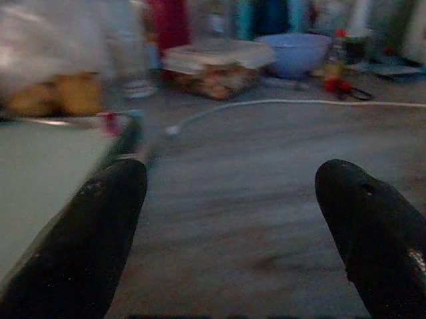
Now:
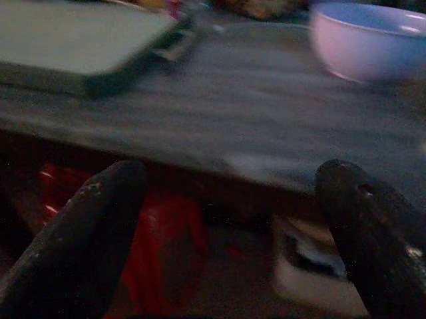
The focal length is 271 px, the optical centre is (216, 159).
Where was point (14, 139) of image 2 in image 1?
out of view
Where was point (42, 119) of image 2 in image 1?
out of view
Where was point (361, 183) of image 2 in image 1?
on the gripper
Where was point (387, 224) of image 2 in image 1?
on the gripper
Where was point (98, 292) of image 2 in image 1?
on the gripper
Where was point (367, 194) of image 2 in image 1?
on the gripper
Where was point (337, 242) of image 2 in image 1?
on the gripper
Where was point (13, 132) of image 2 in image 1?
out of view
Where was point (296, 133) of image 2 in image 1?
out of view
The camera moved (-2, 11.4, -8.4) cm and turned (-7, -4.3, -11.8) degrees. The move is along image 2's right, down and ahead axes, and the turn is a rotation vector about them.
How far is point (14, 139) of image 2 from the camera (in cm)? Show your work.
In image 1: out of view, so can't triangulate
Depth ≈ 21.5 cm
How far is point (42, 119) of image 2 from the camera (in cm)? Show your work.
In image 1: out of view, so can't triangulate
Depth ≈ 20.3 cm
